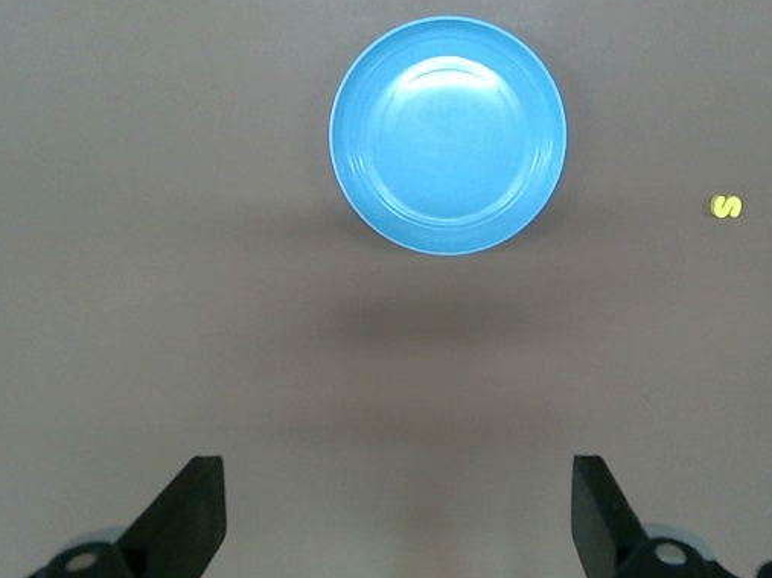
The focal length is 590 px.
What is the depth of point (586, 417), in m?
0.58
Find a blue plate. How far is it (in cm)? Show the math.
Position in the image: (448, 136)
Edge pixels: (448, 15), (448, 256)
Size in pixels = 256 - 15 = 241 px
Actual size ≈ 19.9 cm
Distance = focal length · actual size / size in pixels = 590 · 19.9 / 241 = 48.7 cm
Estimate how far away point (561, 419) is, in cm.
58.3
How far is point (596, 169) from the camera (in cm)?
52.3
